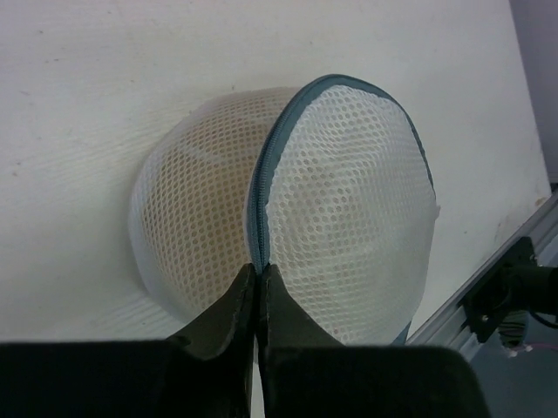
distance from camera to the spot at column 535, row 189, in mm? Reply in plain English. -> The distance from the camera to the spot at column 535, row 189 comes out to 582 mm.
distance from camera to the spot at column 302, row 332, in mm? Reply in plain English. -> The distance from the camera to the spot at column 302, row 332 comes out to 78 mm.
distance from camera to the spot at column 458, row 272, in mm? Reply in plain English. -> The distance from the camera to the spot at column 458, row 272 comes out to 442 mm.
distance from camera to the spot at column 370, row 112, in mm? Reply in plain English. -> The distance from the camera to the spot at column 370, row 112 comes out to 187 mm.
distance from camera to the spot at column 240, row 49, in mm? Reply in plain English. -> The distance from the camera to the spot at column 240, row 49 comes out to 283 mm.
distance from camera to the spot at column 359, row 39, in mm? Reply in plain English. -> The distance from the camera to the spot at column 359, row 39 comes out to 361 mm.
